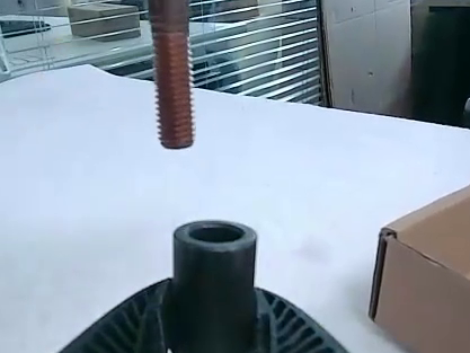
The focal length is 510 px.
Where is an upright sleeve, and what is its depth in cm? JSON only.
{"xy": [213, 283], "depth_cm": 11.5}
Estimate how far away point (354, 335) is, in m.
0.205
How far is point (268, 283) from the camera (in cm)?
23.5
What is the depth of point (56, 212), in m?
0.297
